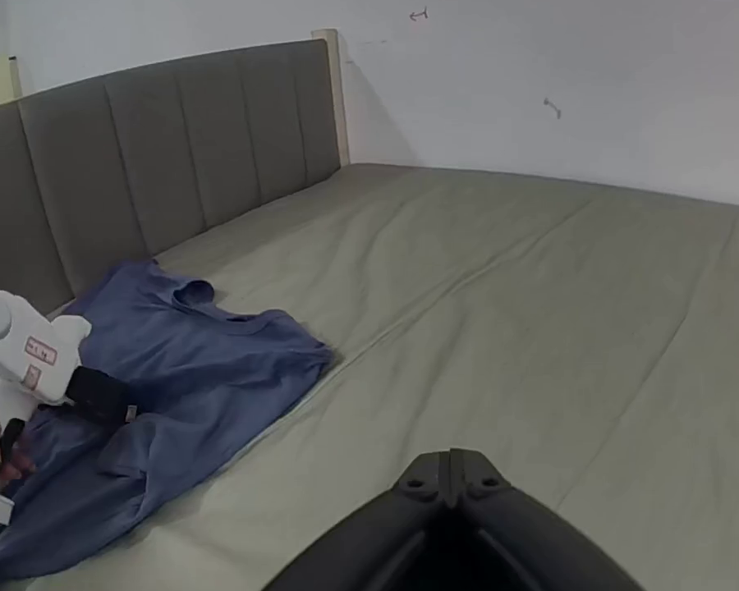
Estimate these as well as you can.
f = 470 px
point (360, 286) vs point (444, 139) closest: Point (360, 286)
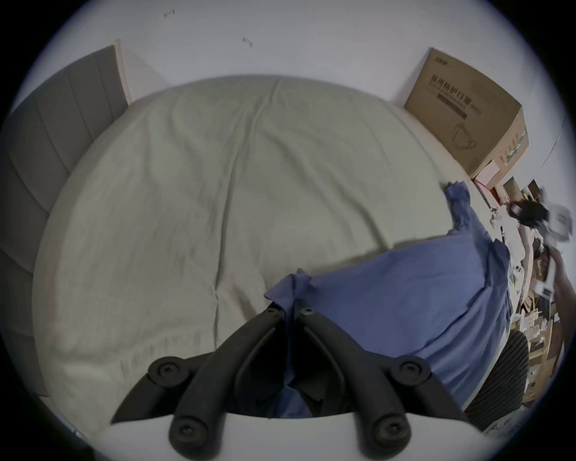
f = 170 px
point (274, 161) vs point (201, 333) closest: Point (201, 333)
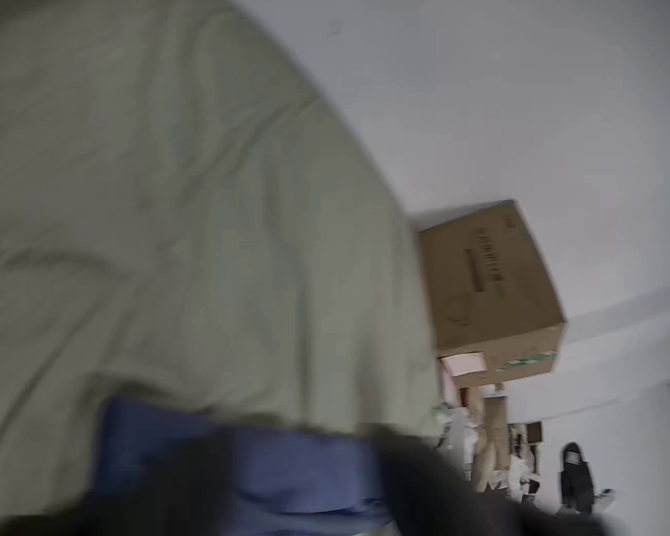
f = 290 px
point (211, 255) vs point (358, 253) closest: Point (211, 255)
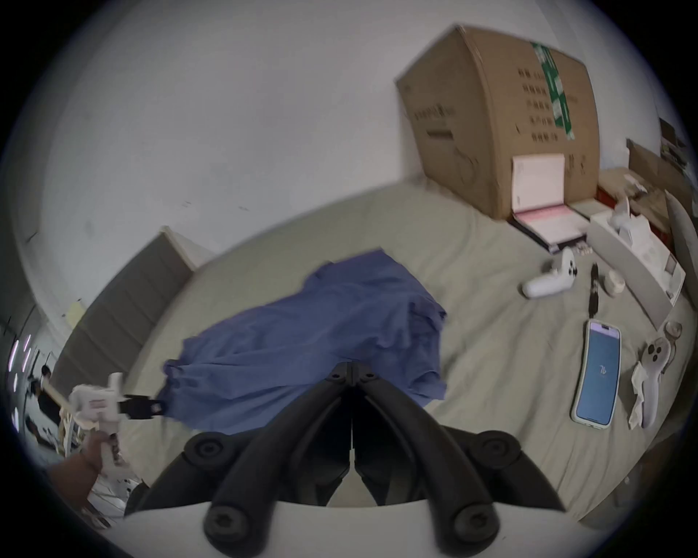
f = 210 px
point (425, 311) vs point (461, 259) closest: Point (425, 311)
